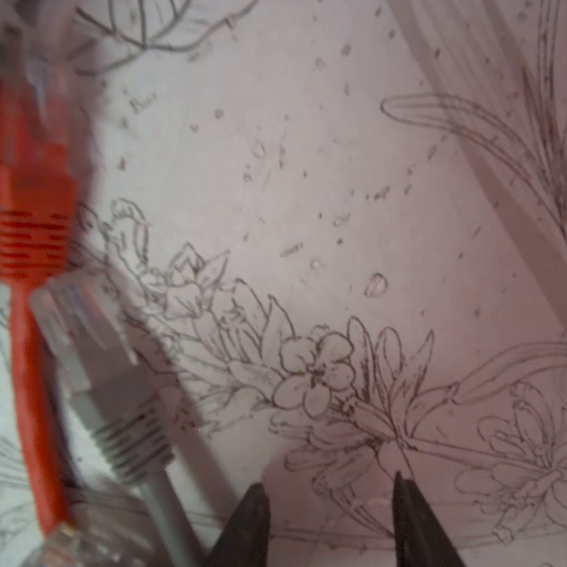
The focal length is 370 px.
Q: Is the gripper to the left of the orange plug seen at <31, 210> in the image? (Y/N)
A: N
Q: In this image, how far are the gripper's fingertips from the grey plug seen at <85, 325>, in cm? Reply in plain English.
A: Right now, the grey plug seen at <85, 325> is 7 cm from the gripper tips.
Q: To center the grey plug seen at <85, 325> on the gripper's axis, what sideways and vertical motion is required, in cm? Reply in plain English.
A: To center the grey plug seen at <85, 325> on the tool axis, the gripper moves 5 cm to the left and 5 cm up.
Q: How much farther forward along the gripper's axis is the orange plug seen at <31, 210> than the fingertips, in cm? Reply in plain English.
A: The axial distance from the jaws to the orange plug seen at <31, 210> is 1 cm.
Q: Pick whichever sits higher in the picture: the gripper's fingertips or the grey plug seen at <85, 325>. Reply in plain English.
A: The grey plug seen at <85, 325> is higher in the picture.
